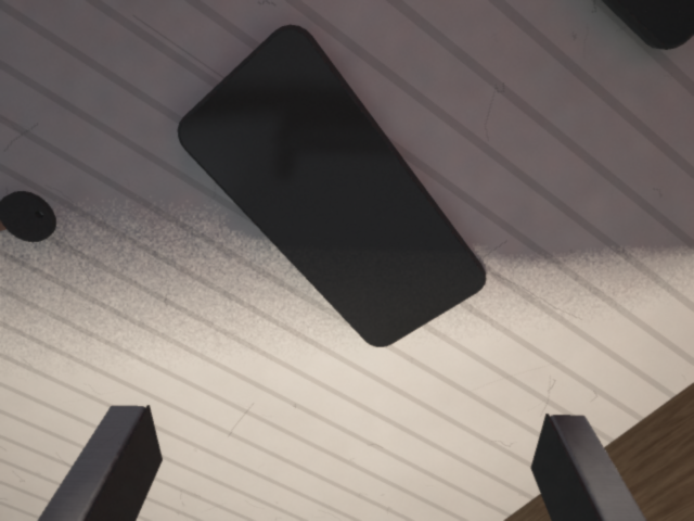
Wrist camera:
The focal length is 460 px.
closest to fingertips? the key at <27, 216> / the phone at <330, 189>

the phone

what's the side-to-side gap from the fingers to the point at <252, 385>

left by 6.1 cm

How far forward along the gripper's pointing direction does the point at <252, 385> sit relative to the gripper's fingertips?

13.4 cm

